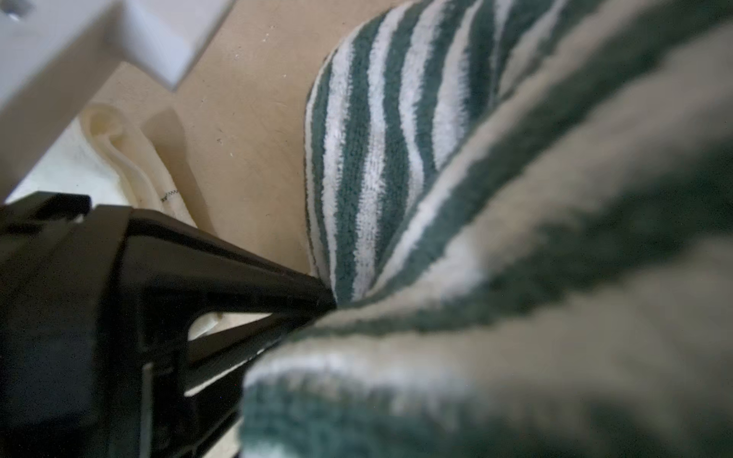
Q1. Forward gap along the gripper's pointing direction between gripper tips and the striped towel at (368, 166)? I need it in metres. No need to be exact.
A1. Around 0.02 m

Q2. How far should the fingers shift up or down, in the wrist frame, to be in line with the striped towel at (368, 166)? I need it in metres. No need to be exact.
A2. Up by 0.07 m

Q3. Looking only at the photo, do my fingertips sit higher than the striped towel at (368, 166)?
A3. No

